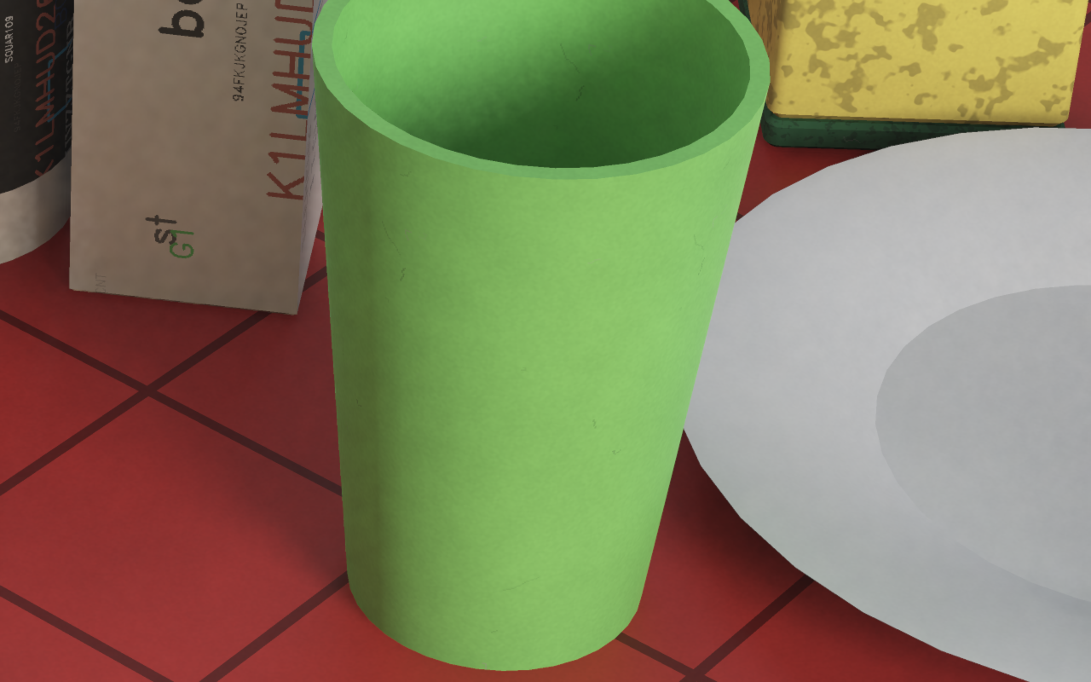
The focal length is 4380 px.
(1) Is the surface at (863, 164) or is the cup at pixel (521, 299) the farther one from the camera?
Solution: The surface at (863, 164), it's more distant.
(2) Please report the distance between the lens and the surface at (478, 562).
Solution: It's roughly 68.1cm from the lens.
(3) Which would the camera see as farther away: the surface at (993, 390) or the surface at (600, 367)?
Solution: I think the surface at (993, 390).
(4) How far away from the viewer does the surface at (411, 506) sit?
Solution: That's 67.9cm.
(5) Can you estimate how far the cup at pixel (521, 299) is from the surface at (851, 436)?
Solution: Close to 11.5cm.
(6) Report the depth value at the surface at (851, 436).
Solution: That's 74.3cm.
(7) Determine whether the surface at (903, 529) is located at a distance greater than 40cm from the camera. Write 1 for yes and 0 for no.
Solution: 1
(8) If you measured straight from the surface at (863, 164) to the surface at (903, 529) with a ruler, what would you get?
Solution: 10.2cm
